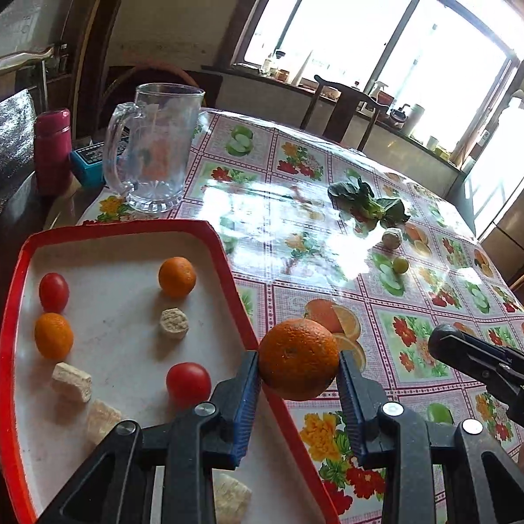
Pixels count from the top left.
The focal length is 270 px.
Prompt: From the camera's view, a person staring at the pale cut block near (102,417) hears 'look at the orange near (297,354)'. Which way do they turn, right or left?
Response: Right.

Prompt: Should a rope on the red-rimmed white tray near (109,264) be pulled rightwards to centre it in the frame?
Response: Yes.

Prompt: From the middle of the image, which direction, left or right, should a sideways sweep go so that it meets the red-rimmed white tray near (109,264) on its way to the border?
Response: Left.

